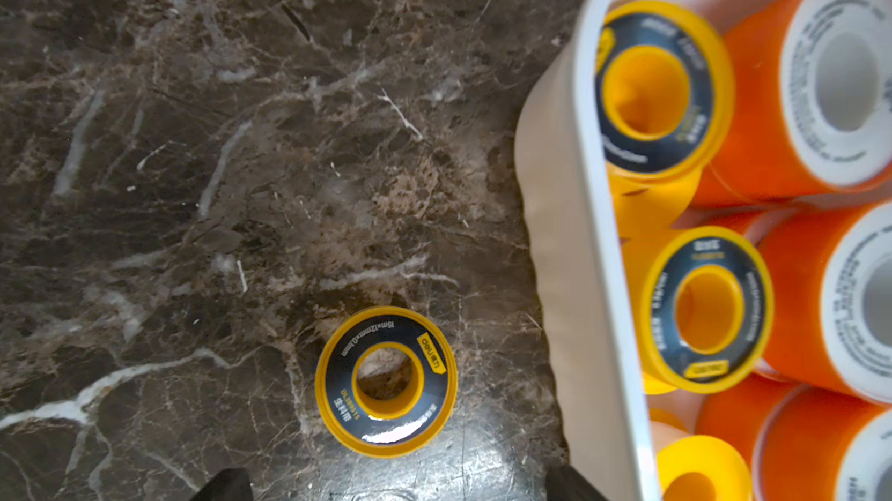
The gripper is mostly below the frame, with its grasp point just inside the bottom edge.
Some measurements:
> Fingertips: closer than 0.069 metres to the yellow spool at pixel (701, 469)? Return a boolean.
False
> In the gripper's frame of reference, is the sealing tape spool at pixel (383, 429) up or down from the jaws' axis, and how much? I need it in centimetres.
Move the gripper 2.6 centimetres down.
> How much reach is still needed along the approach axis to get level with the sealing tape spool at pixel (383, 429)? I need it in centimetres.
I'd say 4.0 centimetres.
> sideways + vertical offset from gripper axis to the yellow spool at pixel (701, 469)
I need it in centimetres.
The gripper should go 12.6 centimetres right and 4.4 centimetres down.
